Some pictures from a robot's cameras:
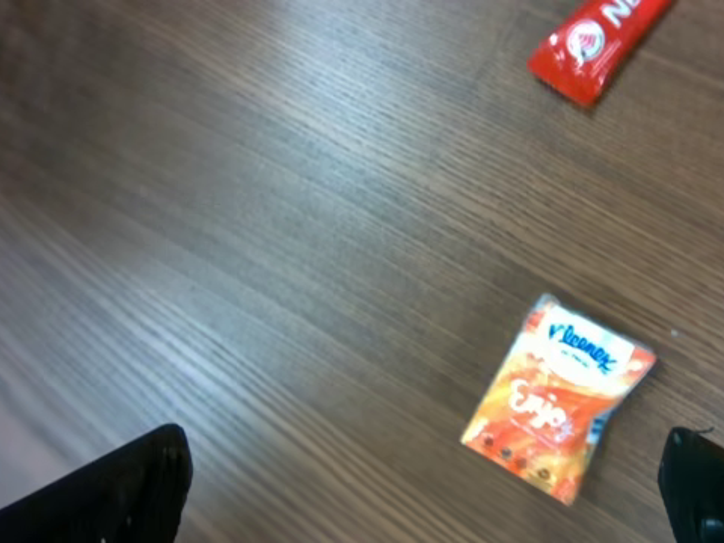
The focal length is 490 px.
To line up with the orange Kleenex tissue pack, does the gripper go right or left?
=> right
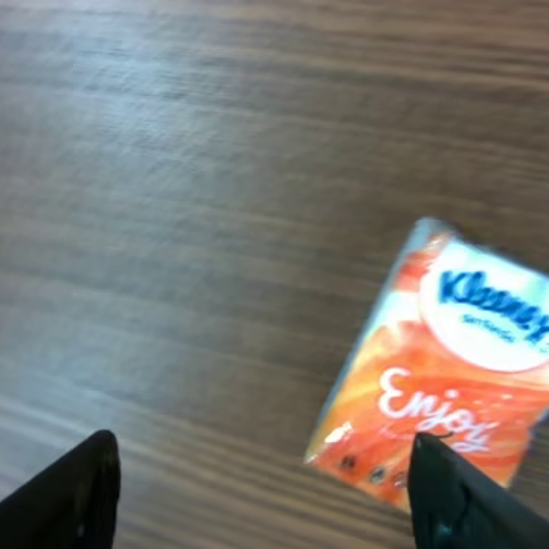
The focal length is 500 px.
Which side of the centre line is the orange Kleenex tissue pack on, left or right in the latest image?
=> right
